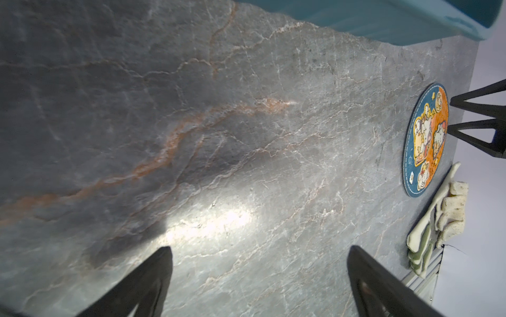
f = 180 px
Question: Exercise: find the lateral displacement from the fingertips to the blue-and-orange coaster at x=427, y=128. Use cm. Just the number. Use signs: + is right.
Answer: 28.4

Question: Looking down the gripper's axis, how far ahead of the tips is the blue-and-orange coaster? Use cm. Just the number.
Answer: 21.5

